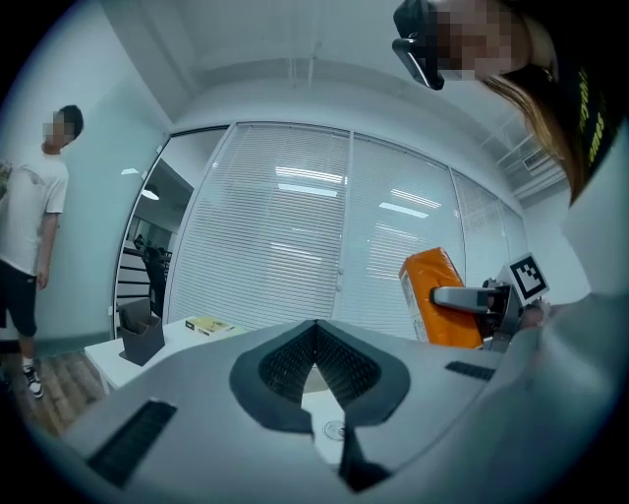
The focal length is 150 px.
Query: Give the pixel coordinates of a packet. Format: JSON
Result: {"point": [428, 274]}
